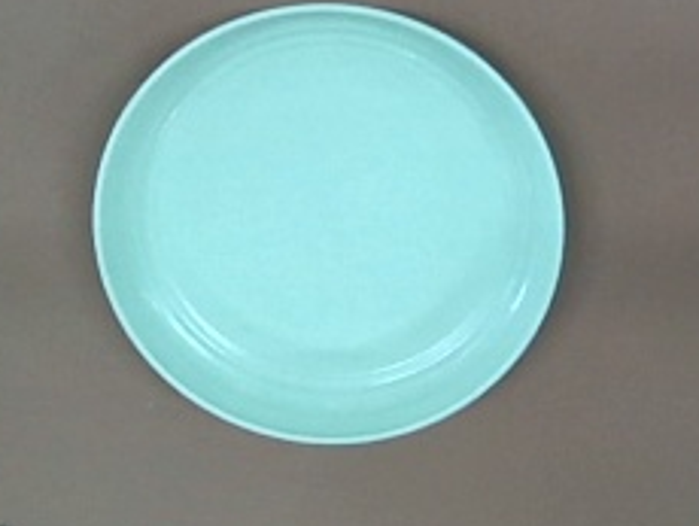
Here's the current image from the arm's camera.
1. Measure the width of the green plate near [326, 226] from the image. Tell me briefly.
Width-wise, the green plate near [326, 226] comes in at 19.9 cm.
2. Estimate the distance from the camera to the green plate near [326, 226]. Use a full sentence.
The distance from the camera to the green plate near [326, 226] is 51.8 cm.
